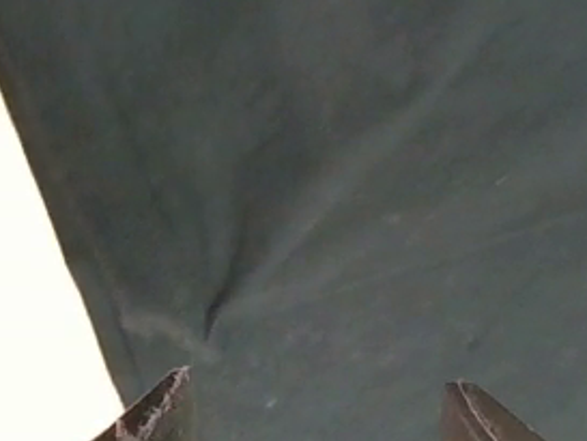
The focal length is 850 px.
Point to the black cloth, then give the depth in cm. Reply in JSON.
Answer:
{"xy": [555, 91], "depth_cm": 21.9}

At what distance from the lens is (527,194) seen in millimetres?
234

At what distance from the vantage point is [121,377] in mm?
240

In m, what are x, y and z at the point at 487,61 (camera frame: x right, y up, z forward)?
(0.048, 0.039, 0.212)

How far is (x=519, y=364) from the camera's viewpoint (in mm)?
266

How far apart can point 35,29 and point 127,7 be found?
0.020 meters

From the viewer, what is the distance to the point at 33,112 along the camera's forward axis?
198 mm

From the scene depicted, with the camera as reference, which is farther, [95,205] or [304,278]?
[304,278]

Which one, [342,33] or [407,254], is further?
[407,254]

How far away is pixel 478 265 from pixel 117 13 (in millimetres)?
121

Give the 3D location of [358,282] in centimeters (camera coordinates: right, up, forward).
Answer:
(1.8, -1.8, 23.8)

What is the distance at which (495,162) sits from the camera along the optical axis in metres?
0.227

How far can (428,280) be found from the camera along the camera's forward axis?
0.795 ft

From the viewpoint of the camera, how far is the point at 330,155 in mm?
217

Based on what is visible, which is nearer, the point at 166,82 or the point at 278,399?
the point at 166,82

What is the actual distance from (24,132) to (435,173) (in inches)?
4.05

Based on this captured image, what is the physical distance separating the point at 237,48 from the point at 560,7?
0.261 ft

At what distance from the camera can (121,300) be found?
0.746 ft
